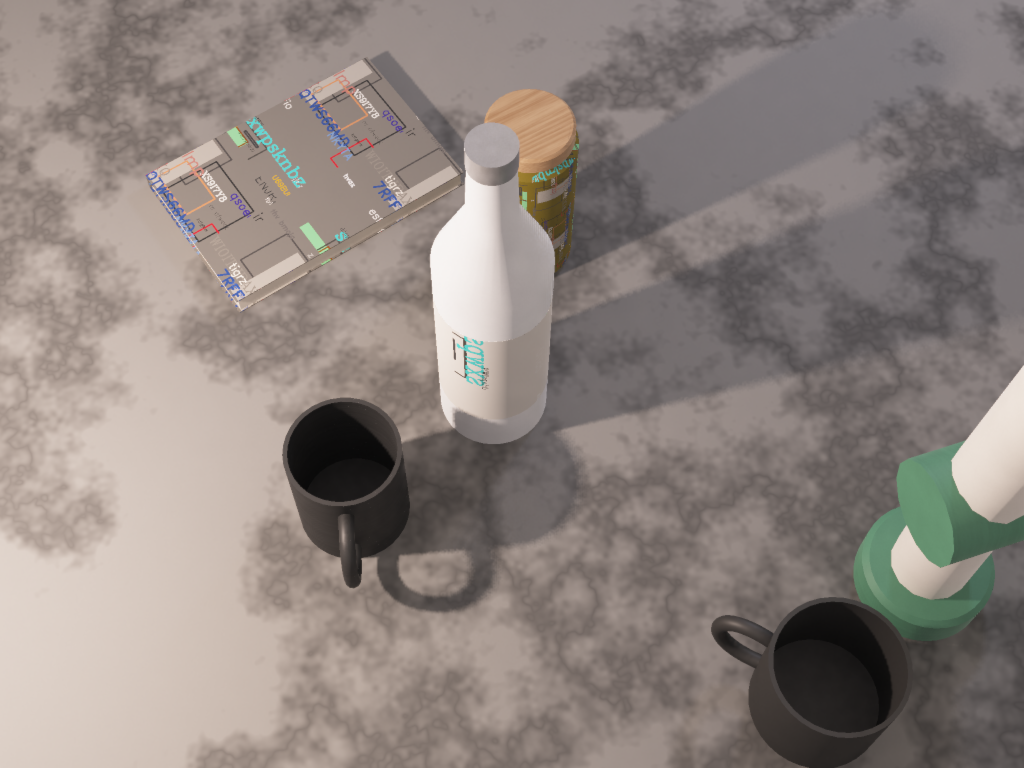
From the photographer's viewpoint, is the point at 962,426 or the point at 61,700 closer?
the point at 61,700

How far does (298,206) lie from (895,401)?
1.527 feet

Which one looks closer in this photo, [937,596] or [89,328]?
[937,596]

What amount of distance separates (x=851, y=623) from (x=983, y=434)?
7.72 inches

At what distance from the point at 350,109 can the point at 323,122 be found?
0.079 feet

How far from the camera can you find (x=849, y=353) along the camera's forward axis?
3.551ft

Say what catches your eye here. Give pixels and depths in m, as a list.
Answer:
- book (304,182): 1.128 m

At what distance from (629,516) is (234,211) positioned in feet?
1.240

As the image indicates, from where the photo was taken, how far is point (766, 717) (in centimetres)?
92.4

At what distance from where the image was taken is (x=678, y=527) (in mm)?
1019

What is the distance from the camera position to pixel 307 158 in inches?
44.83

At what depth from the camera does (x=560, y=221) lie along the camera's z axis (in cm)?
104.7

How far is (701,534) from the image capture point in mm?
1016

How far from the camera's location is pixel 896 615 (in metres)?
0.958

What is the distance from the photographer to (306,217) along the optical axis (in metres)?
1.114

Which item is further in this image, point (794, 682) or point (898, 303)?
point (898, 303)

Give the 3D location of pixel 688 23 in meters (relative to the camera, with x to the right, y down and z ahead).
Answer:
(0.146, -0.299, 1.224)

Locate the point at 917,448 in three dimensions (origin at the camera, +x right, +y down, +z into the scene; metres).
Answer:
(0.288, 0.046, 1.048)
